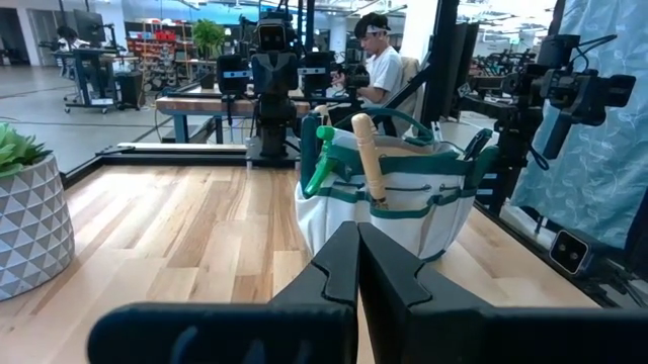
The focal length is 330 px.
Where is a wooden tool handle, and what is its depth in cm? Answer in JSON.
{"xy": [360, 120], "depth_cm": 33.6}
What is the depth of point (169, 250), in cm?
43.2
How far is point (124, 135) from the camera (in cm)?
344.7
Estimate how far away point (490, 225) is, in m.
0.530
